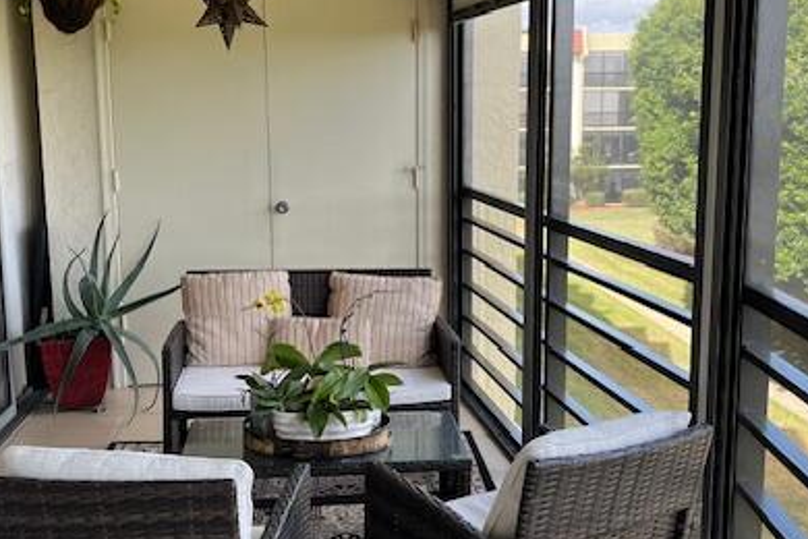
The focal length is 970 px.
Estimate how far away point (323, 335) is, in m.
3.672
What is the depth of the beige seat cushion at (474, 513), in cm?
233.2
